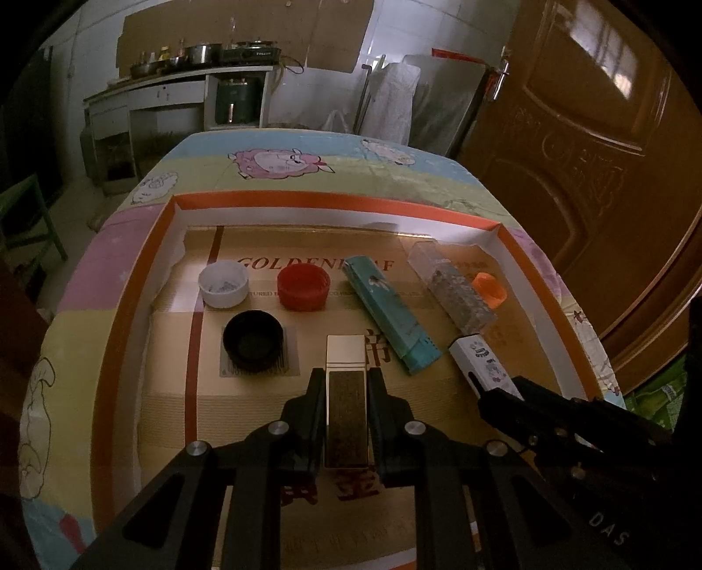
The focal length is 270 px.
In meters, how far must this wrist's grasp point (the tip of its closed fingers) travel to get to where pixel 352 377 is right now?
0.02

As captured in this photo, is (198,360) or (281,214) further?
(281,214)

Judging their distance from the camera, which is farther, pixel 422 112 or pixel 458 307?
pixel 422 112

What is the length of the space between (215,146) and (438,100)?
1.38 m

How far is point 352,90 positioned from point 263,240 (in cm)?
189.5

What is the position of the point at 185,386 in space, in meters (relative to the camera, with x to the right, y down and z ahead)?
(-0.079, 0.039, 0.111)

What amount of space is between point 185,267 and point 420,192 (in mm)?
278

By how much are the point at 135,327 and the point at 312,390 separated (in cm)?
10.2

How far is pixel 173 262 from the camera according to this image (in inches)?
6.17

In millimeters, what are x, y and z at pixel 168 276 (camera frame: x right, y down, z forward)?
(-118, -20, 149)

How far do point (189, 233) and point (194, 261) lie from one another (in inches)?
1.41

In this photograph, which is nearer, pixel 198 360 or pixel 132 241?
pixel 198 360

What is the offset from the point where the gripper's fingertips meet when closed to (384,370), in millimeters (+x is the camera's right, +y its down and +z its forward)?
(20, 0, 11)

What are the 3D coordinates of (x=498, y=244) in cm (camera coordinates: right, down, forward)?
(15.2, -6.2, 23.7)

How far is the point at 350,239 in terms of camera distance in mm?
208

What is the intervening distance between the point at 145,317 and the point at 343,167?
28.5 centimetres

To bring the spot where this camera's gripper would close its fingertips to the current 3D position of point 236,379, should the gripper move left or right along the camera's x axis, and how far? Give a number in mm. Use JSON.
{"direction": "left", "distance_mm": 54}

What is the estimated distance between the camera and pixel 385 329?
0.15 meters

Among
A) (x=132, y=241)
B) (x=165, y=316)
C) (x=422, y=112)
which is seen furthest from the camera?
(x=422, y=112)

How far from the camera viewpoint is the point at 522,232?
0.33 meters

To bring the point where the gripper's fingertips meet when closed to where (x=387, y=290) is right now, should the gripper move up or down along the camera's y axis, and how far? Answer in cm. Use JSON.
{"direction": "up", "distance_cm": 4.4}

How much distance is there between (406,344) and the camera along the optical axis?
140 mm

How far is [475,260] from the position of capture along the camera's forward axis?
0.758 ft

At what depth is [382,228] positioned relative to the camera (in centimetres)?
22.0

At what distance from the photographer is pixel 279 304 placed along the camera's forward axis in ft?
0.50

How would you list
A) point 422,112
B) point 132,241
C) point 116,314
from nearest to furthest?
1. point 116,314
2. point 132,241
3. point 422,112

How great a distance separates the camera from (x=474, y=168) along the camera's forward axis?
0.82 meters
